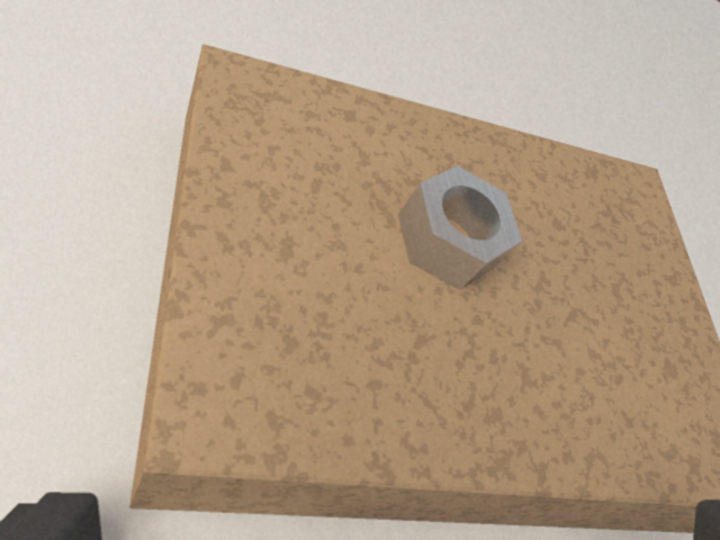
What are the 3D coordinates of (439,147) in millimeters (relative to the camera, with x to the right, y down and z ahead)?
(23, -36, 192)

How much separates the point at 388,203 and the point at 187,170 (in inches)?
2.05

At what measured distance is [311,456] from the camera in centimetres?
13.0

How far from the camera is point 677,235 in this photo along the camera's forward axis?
21.4 centimetres

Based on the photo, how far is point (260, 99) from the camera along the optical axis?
0.17m

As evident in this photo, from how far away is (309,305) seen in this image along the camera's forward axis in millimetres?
148

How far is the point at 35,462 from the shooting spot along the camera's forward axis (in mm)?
139

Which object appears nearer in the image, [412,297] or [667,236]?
[412,297]

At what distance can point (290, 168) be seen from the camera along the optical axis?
16.7 cm

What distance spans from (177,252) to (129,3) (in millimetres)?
121

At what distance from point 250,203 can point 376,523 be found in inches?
3.29

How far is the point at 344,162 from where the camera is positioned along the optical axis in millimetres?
175

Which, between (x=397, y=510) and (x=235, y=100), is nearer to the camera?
(x=397, y=510)

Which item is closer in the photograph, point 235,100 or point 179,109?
point 235,100

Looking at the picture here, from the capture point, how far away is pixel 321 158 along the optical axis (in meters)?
0.17

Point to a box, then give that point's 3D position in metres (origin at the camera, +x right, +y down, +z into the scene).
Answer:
[404, 356], at (0.010, 0.020, 0.150)

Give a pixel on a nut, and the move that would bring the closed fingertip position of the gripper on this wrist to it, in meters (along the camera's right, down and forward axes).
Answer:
(468, 212), offset (0.023, -0.065, 0.053)

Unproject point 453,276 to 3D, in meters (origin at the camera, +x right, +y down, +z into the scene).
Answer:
(0.023, 0.002, 0.163)

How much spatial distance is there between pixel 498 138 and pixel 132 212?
0.366 ft
